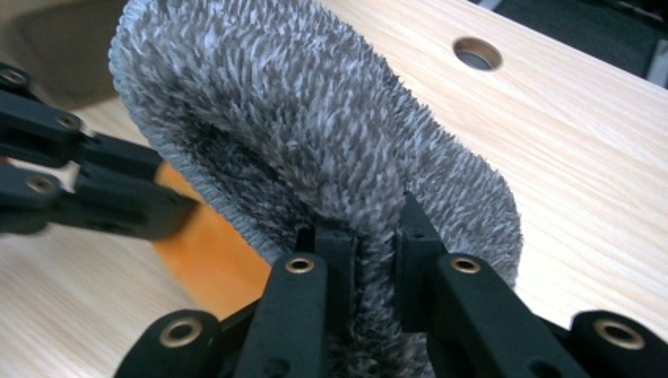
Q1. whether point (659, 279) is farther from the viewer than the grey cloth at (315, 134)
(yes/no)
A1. Yes.

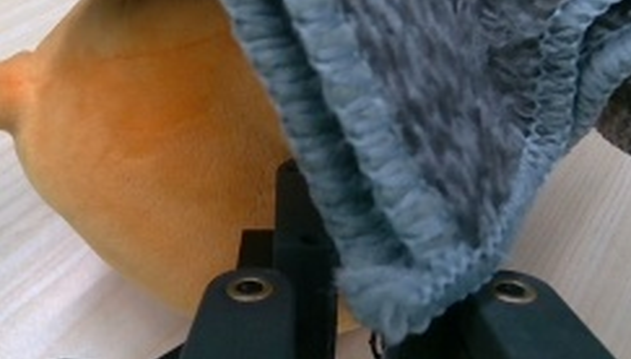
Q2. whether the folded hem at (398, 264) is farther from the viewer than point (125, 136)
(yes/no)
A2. No.

